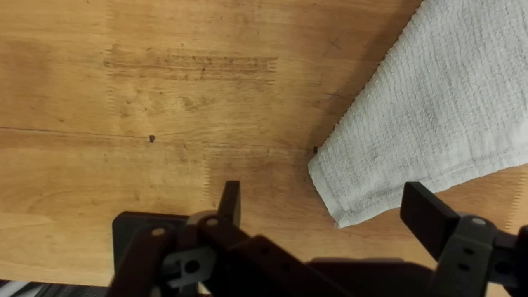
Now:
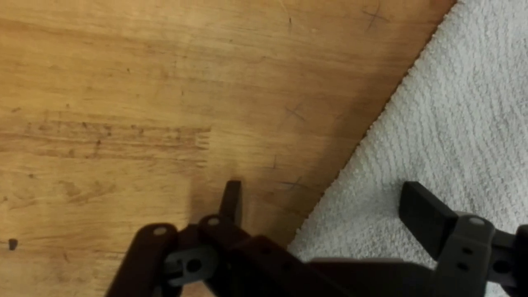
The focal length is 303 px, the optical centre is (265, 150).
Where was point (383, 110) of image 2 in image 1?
[397, 40]
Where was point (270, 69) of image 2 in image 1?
[318, 13]
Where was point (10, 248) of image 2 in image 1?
[150, 141]
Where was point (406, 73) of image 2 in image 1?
[414, 12]
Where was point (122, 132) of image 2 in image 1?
[218, 62]
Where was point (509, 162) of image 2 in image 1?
[484, 74]
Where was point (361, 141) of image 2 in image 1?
[381, 62]
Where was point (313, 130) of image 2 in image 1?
[347, 56]
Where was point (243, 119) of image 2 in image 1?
[299, 50]
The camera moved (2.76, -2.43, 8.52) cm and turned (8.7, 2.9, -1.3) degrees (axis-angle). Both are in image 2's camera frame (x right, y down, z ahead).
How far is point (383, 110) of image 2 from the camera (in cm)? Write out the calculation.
Same point in image 1: (397, 40)
Lens distortion: small
With the camera's turn undone = (397, 40) rotated by (-8.7, -2.9, 1.3) degrees = (376, 94)
Parallax in y = 94 - 110 = -16 px
Pixels from centre = 94 - 150 = -56 px
Depth = (focal length · move down - pixels from centre · move ahead) / parallax = (303 · (-2.43) - (-56) · 8.52) / (-16) = (-736.29 - (-477.12)) / (-16) = -259.17 / (-16) = 16.2 cm
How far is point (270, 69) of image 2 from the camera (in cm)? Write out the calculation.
Same point in image 1: (318, 13)
Lens distortion: small
With the camera's turn undone = (318, 13) rotated by (-8.7, -2.9, 1.3) degrees = (302, 67)
Parallax in x = 302 - 270 = 32 px
Pixels from centre = 302 - 265 = 37 px
Depth = (focal length · move right - pixels from centre · move ahead) / parallax = (303 · 2.76 - 37 · 8.52) / 32 = (836.28 - 315.24) / 32 = 521.04 / 32 = 16.3 cm
